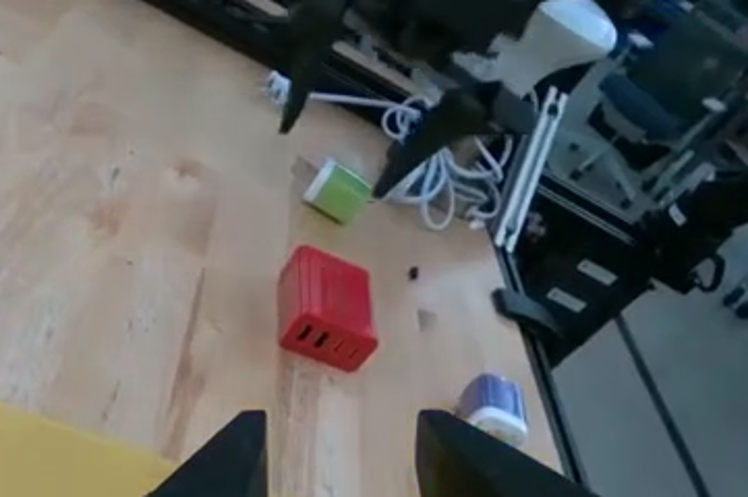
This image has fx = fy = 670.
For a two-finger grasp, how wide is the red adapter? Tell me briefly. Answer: Width-wise, the red adapter comes in at 5.2 centimetres.
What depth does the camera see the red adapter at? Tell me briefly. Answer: Looking through the camera, the red adapter is about 33.4 centimetres away.
